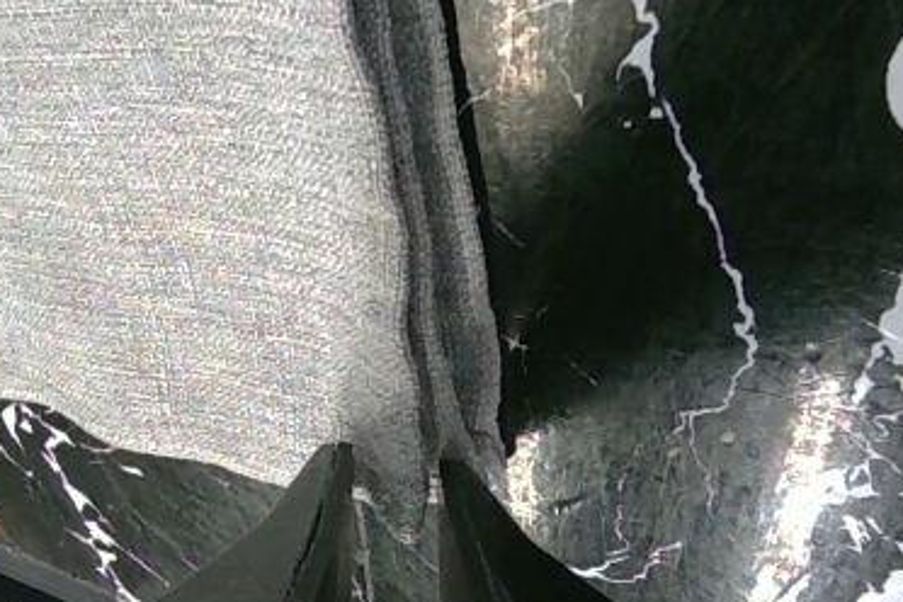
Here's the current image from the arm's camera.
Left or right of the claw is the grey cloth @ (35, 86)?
The answer is left.
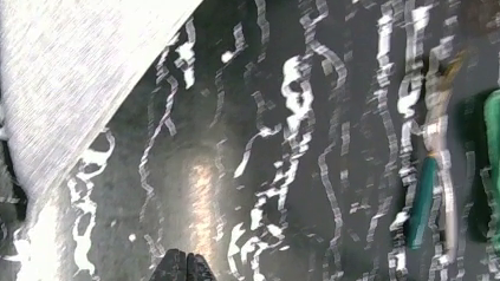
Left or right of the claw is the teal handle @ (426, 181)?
The answer is right.
